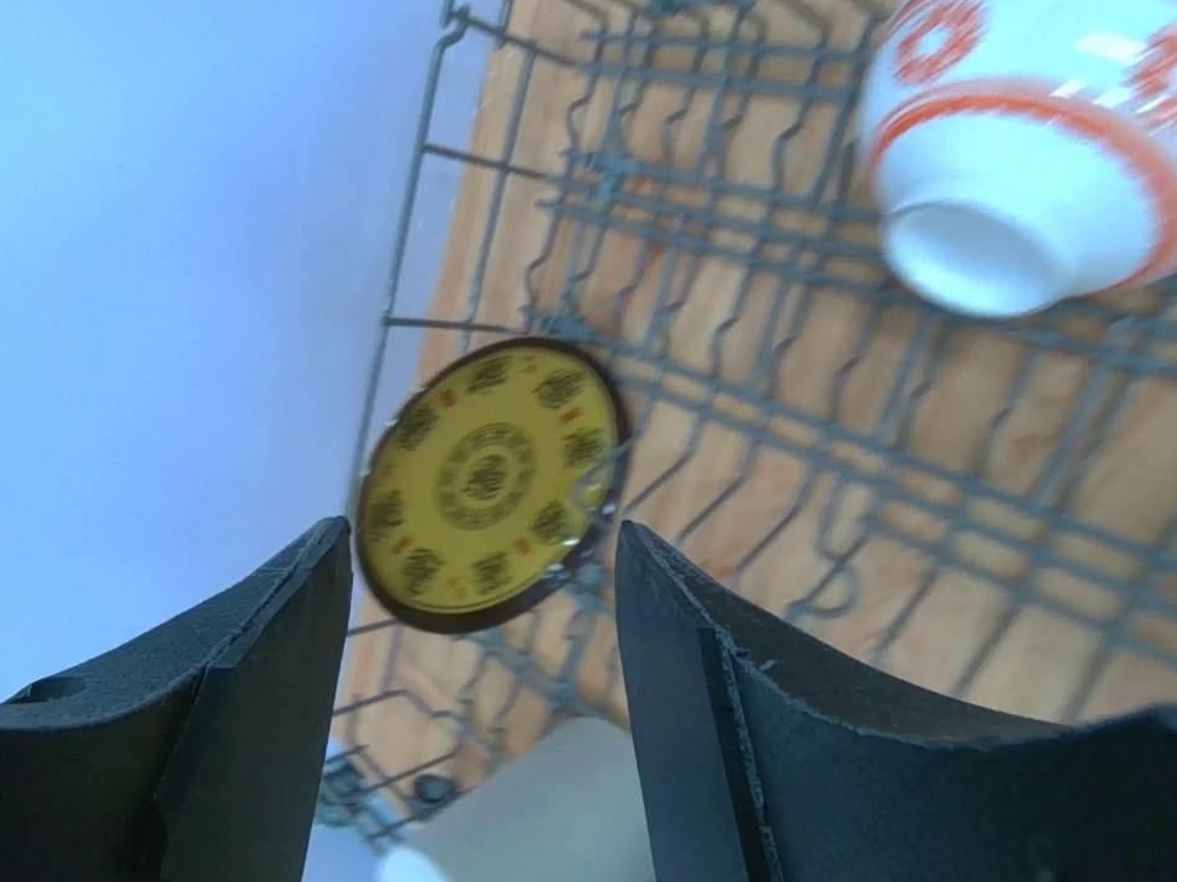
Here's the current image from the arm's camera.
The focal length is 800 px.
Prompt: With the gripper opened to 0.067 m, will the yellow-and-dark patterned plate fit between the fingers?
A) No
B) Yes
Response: A

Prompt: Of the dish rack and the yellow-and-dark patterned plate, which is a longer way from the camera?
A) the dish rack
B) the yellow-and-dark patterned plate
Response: B

